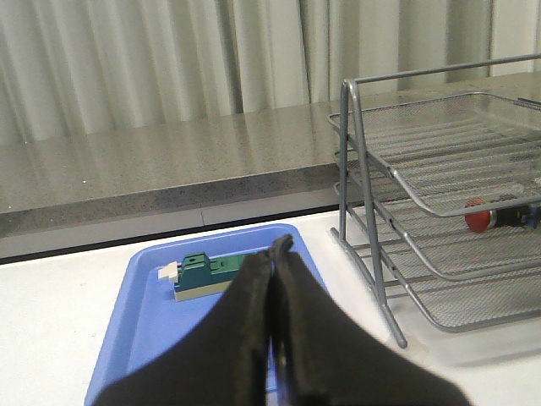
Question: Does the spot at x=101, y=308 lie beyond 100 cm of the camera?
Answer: No.

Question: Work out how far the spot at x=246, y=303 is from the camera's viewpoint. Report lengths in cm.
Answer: 8.8 cm.

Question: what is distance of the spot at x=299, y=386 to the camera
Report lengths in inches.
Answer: 2.5 in.

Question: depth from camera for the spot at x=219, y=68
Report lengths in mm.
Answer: 1204 mm.

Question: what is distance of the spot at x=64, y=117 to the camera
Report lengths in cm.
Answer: 124.9 cm.

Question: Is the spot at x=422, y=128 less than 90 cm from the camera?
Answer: Yes.

